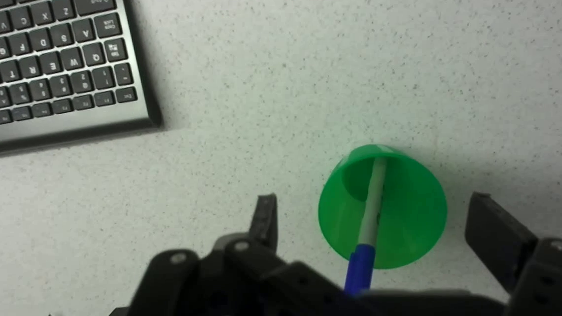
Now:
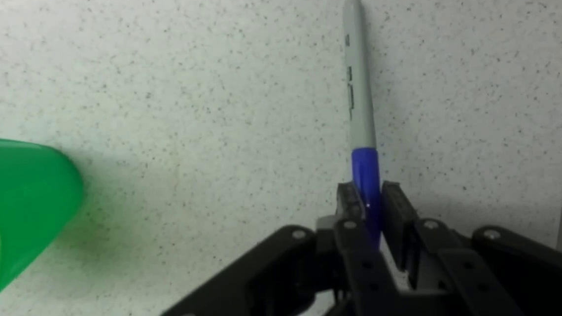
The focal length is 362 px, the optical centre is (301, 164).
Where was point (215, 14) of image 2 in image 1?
[468, 17]
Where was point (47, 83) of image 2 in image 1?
[342, 87]
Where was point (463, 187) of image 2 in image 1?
out of view
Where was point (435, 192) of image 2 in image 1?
out of view
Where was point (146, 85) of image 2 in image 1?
[413, 79]
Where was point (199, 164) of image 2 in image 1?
[453, 133]
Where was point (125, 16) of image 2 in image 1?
[399, 30]
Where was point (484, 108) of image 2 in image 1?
out of view
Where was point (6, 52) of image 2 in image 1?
[315, 70]
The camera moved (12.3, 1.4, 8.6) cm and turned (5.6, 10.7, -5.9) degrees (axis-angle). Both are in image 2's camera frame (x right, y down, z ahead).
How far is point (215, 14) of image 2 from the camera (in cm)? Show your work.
In image 1: (468, 17)
Lens distortion: small
Without the rotation = (468, 17) rotated by (-5.6, -10.7, 5.9) degrees = (399, 78)
Disparity in x = 399 - 215 = 184 px
Pixels from centre = 399 - 301 = 98 px
Depth = (focal length × move right - pixels from centre × move ahead) / disparity = (362 × 12.3 - 98 × 8.6) / 184 = (4452.6 - 842.8) / 184 = 3609.8 / 184 = 19.6 cm
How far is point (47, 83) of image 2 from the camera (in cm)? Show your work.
In image 1: (342, 87)
Lens distortion: small
Without the rotation = (342, 87) rotated by (-5.6, -10.7, 5.9) degrees = (280, 125)
Disparity in x = 280 - 47 = 233 px
Pixels from centre = 280 - 301 = -21 px
Depth = (focal length × move right - pixels from centre × move ahead) / disparity = (362 × 12.3 - (-21) × 8.6) / 233 = (4452.6 - (-180.6)) / 233 = 4633.2 / 233 = 19.9 cm
